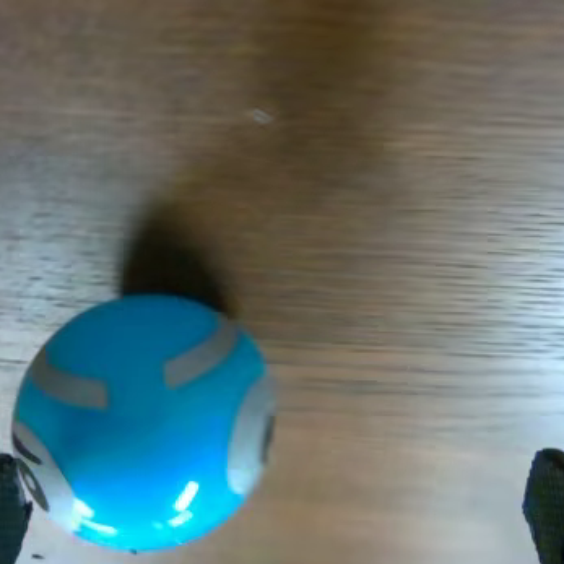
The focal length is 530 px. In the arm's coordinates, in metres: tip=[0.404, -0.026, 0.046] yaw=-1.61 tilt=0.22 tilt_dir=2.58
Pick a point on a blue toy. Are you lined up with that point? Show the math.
Blue toy: at (143, 413)
Spot straight below the gripper: (301, 297)
Offset right in the image ≈ -0.026 m
Offset up in the image ≈ 0.006 m, ignoring height (the point only appears below the landing spot because of the viewpoint)
Image right, in the arm's axes = (cos(yaw), sin(yaw)) = (cos(-1.61), sin(-1.61)) = (-0.039, -0.999)
Image up, in the arm's axes = (-sin(yaw), cos(yaw)) = (0.999, -0.039)
Move = offset right × image right + offset up × image up = -0.026 × (-0.039, -0.999) + 0.006 × (0.999, -0.039) = (0.007, 0.026) m
Target = tip + move = (0.404, -0.026) + (0.007, 0.026) = (0.411, 0.000) m
Length of the move = √(0.007² + 0.026²) = 0.027 m
Lined up (within 0.02 m)? 0.027 ≥ 0.02, so no
